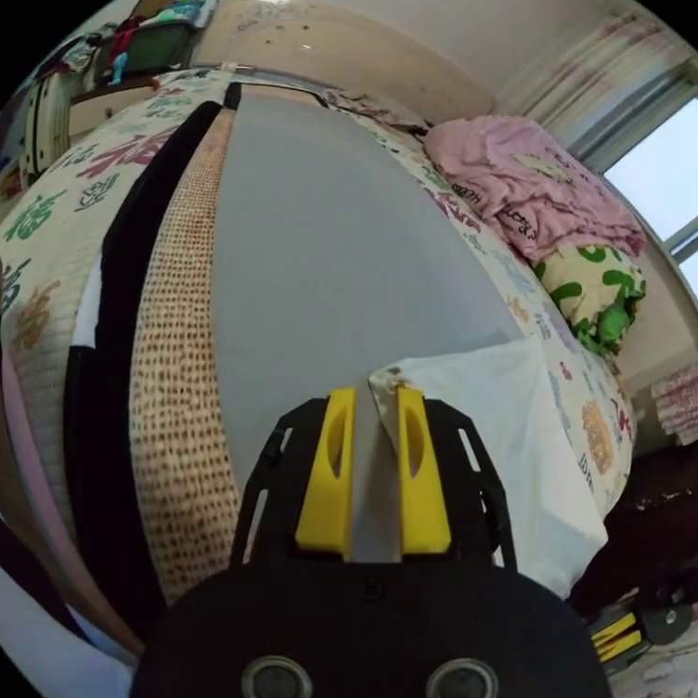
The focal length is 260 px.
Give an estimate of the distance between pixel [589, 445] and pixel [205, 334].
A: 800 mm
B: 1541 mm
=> A
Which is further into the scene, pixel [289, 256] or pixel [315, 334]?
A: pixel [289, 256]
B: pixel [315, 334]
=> A
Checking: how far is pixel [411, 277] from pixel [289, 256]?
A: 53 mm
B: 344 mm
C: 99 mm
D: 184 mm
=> D
